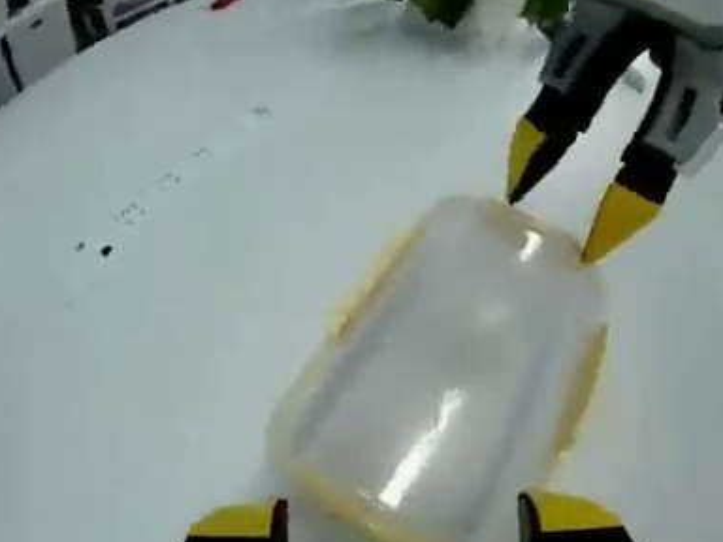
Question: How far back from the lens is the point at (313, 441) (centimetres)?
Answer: 20.0cm, roughly.

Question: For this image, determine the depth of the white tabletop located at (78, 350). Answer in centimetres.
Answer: The depth is 22.1cm.

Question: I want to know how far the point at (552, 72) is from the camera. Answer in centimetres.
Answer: Roughly 17.2cm from the viewpoint.

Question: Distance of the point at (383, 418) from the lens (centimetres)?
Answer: Depth: 21.0cm.

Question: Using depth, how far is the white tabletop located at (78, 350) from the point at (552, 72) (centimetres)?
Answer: It's about 33.4cm.

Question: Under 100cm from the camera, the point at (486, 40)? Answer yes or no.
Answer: yes

